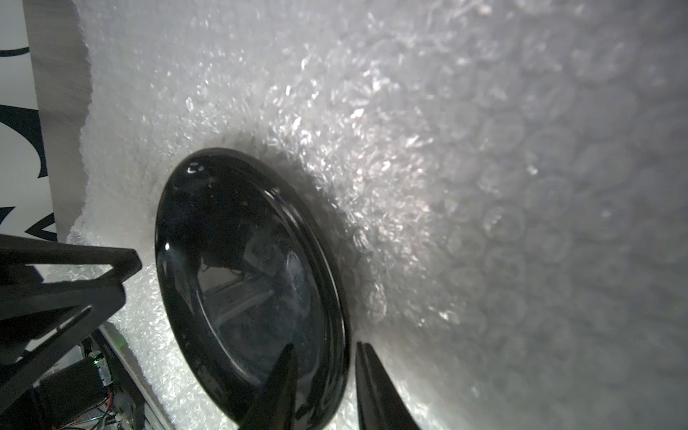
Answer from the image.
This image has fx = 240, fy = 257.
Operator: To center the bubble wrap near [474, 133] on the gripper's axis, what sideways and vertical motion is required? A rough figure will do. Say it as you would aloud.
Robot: Four centimetres to the right, eight centimetres up.
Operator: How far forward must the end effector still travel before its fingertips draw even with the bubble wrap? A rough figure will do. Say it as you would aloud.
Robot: Two centimetres.
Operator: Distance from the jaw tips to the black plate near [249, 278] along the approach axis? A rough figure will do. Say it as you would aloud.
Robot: Five centimetres.
